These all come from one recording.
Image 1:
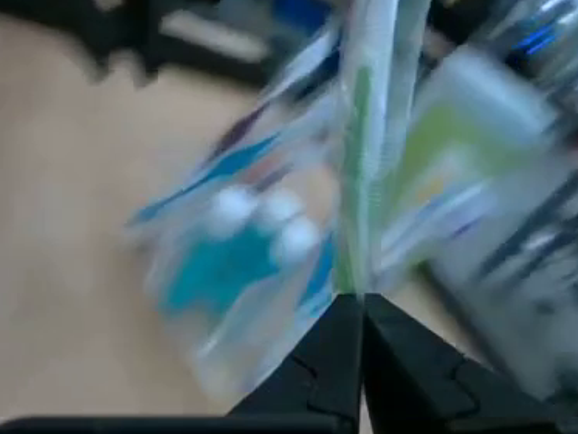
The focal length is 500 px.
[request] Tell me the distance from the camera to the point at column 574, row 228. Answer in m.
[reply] 2.816 m.
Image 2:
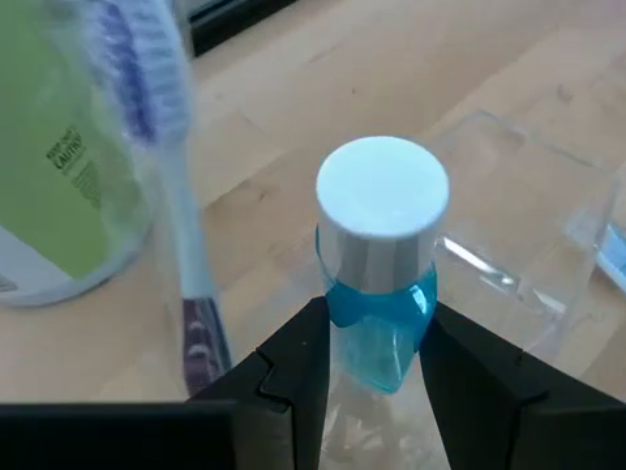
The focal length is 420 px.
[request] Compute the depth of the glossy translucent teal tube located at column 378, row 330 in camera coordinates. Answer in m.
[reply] 0.090 m.
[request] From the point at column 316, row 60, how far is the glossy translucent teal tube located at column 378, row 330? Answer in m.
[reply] 0.243 m.
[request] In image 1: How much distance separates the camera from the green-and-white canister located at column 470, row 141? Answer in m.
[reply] 0.405 m.
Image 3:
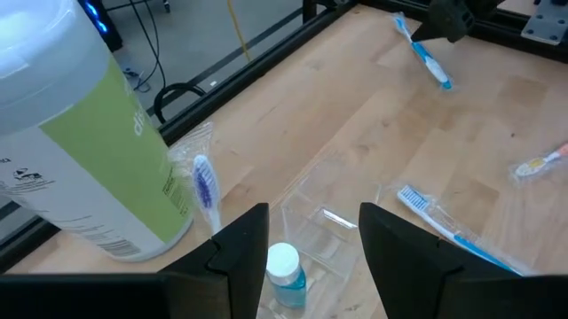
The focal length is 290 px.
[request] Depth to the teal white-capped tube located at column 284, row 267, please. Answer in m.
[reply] 0.185 m.
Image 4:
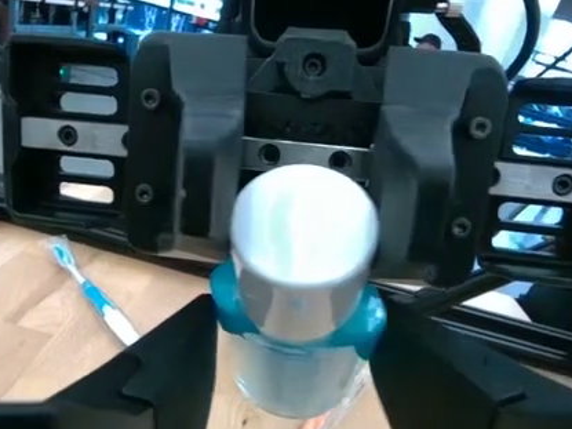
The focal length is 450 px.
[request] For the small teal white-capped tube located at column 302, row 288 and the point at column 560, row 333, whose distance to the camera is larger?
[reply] The point at column 560, row 333.
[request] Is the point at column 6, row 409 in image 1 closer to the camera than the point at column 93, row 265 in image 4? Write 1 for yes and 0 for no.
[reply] 1
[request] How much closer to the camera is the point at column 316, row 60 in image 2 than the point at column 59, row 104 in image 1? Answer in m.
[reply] 0.153 m.
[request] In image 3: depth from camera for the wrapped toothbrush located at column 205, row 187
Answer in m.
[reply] 0.159 m.
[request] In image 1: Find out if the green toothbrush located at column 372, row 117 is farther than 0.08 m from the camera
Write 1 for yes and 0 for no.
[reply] 1
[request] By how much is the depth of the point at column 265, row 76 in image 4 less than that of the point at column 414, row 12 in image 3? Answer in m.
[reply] 0.379 m.
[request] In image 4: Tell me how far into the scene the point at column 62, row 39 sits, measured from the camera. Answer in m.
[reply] 0.127 m.
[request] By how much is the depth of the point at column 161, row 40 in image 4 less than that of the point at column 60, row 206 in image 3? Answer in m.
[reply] 0.077 m.
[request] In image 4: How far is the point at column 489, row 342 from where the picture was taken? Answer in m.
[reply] 0.531 m.
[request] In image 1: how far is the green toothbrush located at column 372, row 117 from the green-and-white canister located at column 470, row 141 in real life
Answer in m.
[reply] 0.325 m.
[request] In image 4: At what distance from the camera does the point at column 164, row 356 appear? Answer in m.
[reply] 0.070 m.
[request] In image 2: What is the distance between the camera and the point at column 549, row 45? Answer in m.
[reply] 0.278 m.
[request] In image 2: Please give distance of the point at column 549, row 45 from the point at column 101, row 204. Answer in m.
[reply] 0.293 m.
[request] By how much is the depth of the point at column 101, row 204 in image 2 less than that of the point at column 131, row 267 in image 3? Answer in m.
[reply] 0.094 m.
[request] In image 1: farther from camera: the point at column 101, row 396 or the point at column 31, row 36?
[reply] The point at column 31, row 36.
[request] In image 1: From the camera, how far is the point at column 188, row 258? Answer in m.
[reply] 0.326 m.
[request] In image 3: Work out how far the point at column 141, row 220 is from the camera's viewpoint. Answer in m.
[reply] 0.235 m.
